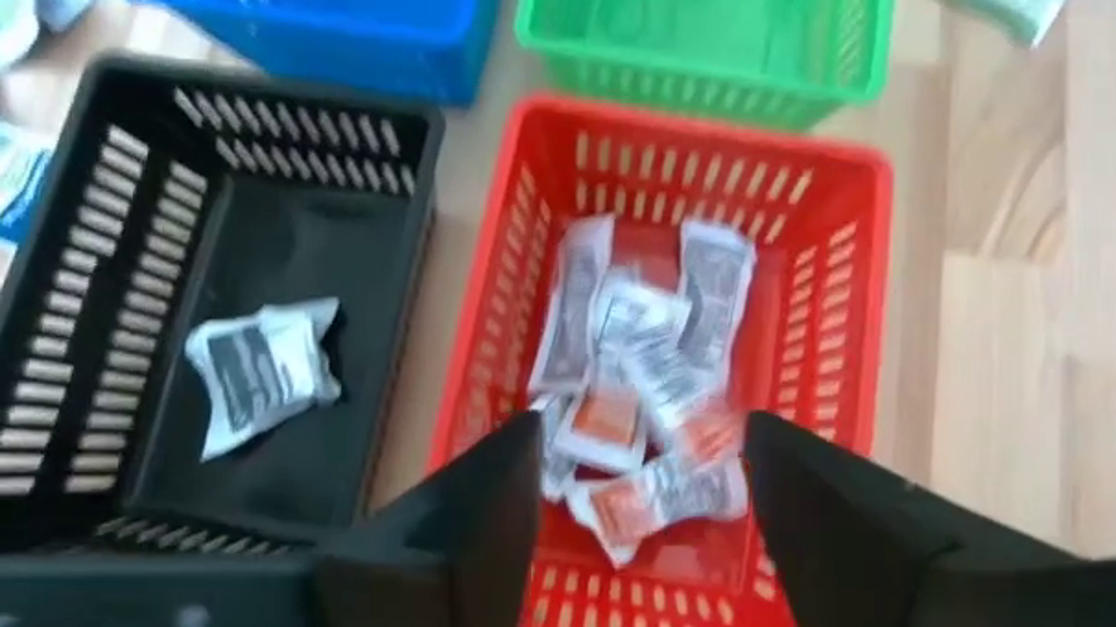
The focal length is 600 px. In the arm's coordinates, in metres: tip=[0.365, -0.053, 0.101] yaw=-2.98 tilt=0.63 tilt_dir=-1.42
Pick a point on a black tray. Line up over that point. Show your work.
Black tray: pixel (109, 535)
Where the gripper would land: (625, 471)
Gap right in the image ≈ -0.162 m
Gap up in the image ≈ -0.020 m
Image right, in the arm's axes = (cos(yaw), sin(yaw)) = (cos(-2.98), sin(-2.98)) = (-0.987, -0.161)
Image up, in the arm's axes = (-sin(yaw), cos(yaw)) = (0.161, -0.987)
Move = gap right × image right + gap up × image up = -0.162 × (-0.987, -0.161) + (-0.020) × (0.161, -0.987) = (0.157, 0.046) m
Goal = tip + move = (0.365, -0.053) + (0.157, 0.046) = (0.522, -0.007) m
Distance to move = √(0.157² + 0.046²) = 0.164 m
Lined up before the move (within 0.02 m)? 0.164 ≥ 0.02, so no
